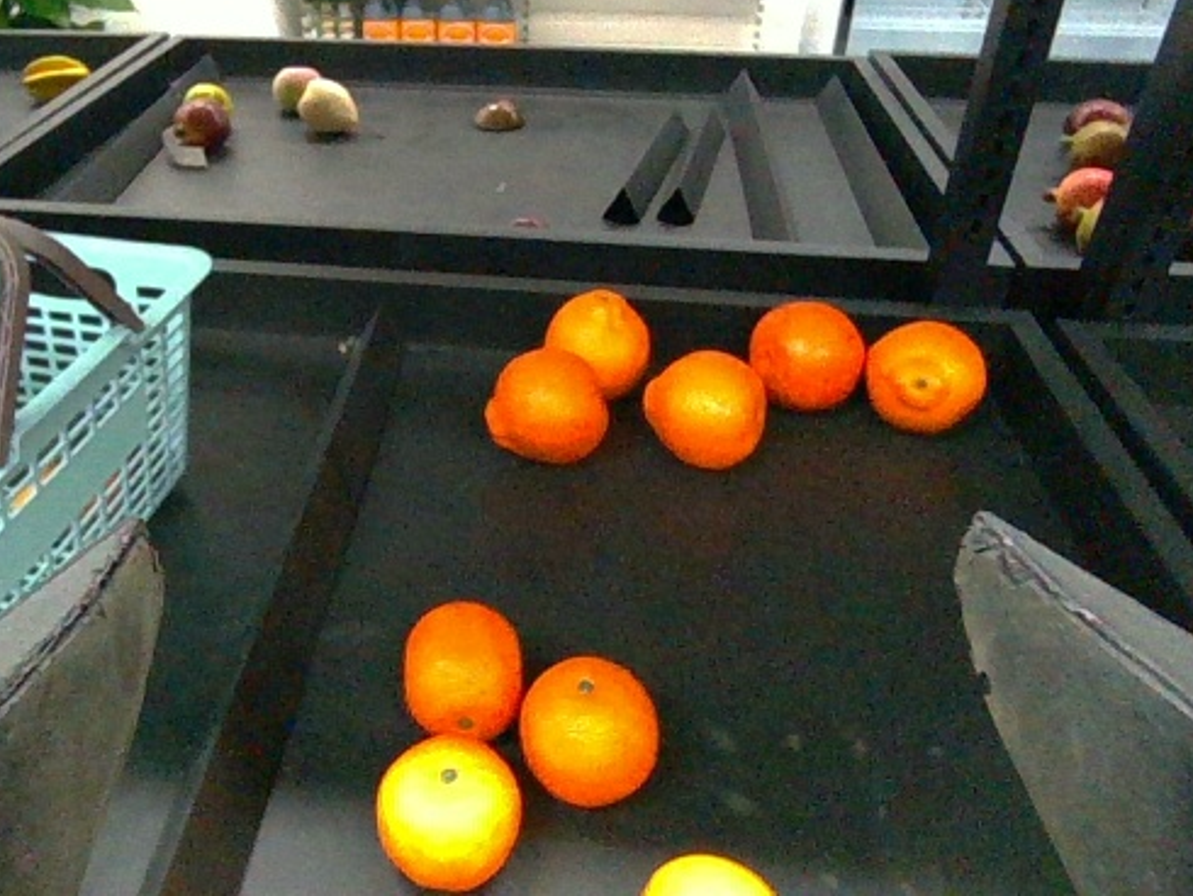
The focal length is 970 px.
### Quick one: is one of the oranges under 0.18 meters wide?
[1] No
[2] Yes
[2] Yes

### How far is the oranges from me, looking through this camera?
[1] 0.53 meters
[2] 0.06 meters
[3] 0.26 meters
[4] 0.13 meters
[1] 0.53 meters

